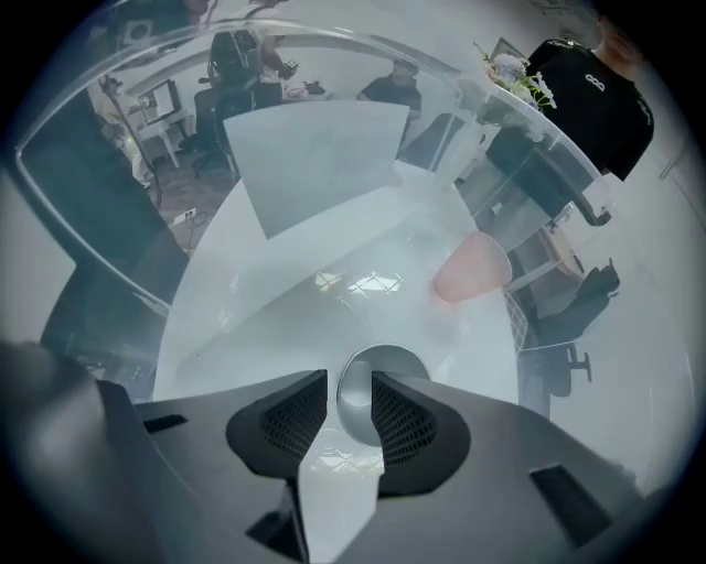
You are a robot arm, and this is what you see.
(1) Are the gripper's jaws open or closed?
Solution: The gripper's jaws are open, with a gap between them.
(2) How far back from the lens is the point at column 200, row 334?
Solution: Roughly 6.9 inches.
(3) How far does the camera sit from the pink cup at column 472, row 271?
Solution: The depth is 7.4 inches.
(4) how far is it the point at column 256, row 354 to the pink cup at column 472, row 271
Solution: The distance is about 11.5 inches.
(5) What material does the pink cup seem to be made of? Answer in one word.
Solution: Plastic
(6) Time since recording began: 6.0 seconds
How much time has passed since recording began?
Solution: 6.0 seconds have passed since recording began.
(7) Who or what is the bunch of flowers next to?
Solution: The flowers are next to a person in a black T-shirt.
